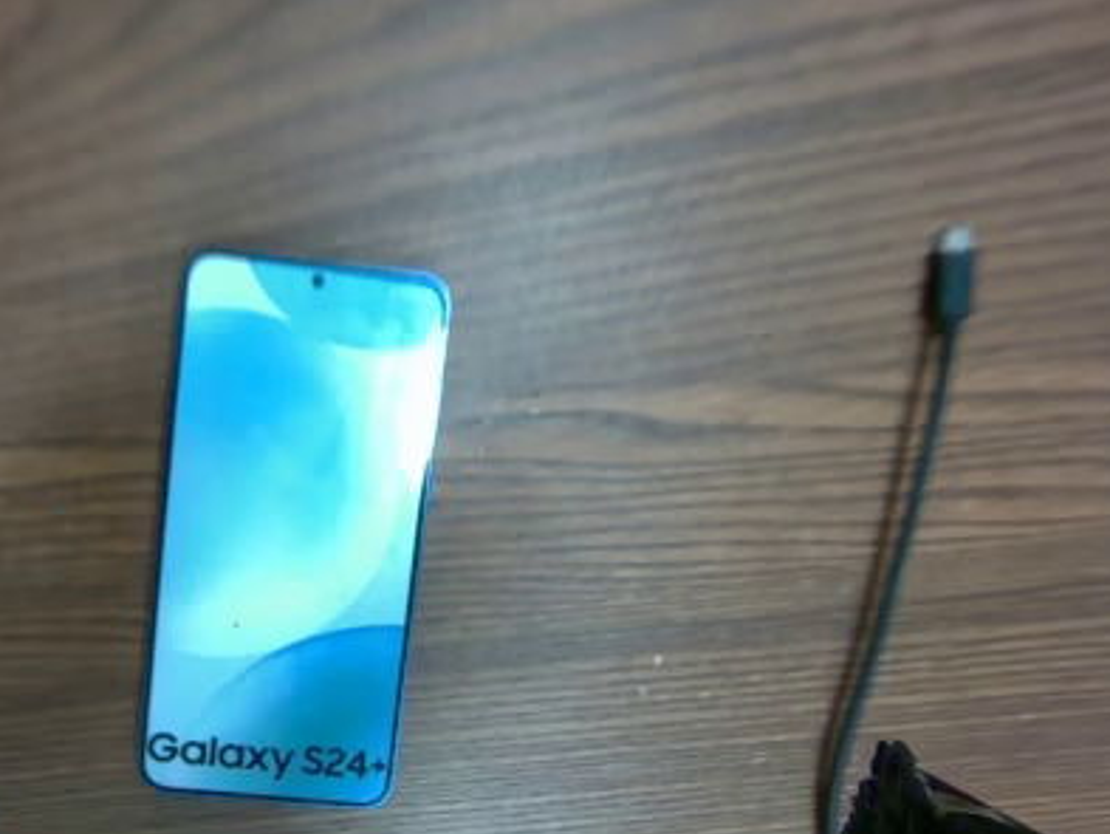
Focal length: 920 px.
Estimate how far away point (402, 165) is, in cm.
26.4
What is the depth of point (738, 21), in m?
0.27
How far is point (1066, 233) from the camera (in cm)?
28.6
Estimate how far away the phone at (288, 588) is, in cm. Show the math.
Physical size ≈ 15.6 cm
Edges: (268, 799), (319, 265)
Apparent size = sqrt((319 - 268)^2 + (799 - 265)^2) = 536 px
Distance from the camera = focal length * physical size / apparent size = 920 * 15.6 / 536 = 26.8 cm
